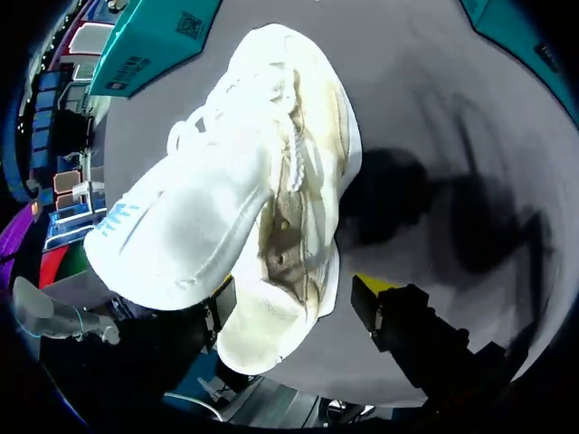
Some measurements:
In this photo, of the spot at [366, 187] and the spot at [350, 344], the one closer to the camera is the spot at [366, 187].
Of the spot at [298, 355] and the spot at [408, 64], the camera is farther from the spot at [298, 355].
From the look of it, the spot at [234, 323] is 0.129m from the camera.
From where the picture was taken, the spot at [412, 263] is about 0.150m away.
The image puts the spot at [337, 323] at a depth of 0.193m.
